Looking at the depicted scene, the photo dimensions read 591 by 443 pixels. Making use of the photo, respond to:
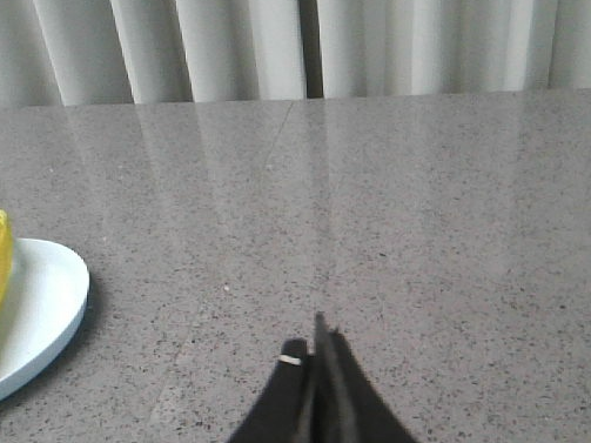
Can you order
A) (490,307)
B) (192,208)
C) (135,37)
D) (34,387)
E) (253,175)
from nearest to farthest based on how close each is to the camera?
1. (34,387)
2. (490,307)
3. (192,208)
4. (253,175)
5. (135,37)

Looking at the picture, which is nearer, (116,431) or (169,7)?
(116,431)

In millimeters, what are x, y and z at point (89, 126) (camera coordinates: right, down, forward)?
(-257, -119, 734)

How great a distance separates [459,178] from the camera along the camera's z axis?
0.527m

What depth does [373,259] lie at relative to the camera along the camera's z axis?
1.401 feet

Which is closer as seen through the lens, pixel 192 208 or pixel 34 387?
pixel 34 387

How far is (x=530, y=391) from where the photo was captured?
308 millimetres

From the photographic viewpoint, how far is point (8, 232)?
0.435 meters

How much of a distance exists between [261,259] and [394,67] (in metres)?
0.407

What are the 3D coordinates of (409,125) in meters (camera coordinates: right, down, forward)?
(0.128, -0.108, 0.648)

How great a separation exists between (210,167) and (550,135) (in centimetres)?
34.9

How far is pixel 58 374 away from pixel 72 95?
556 millimetres

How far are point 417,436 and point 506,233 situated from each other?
0.679 feet

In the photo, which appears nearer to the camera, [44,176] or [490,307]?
[490,307]

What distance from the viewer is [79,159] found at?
0.642 meters

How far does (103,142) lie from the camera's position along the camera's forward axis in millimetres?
681

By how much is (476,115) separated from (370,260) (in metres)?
0.312

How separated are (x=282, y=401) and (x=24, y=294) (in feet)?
1.291

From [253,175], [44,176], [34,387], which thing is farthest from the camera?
[44,176]

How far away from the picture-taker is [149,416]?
0.318m

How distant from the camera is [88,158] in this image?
2.108 ft

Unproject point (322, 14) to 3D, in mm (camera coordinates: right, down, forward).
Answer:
(34, -256, 718)

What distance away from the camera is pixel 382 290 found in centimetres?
39.4
